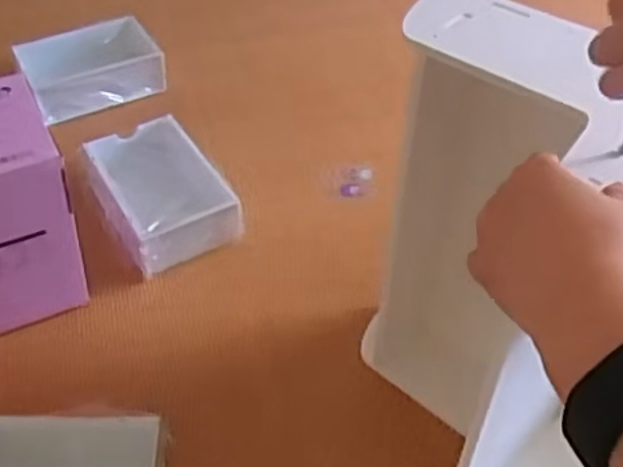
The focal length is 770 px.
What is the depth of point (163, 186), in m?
0.86
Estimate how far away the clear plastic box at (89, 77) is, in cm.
109.0
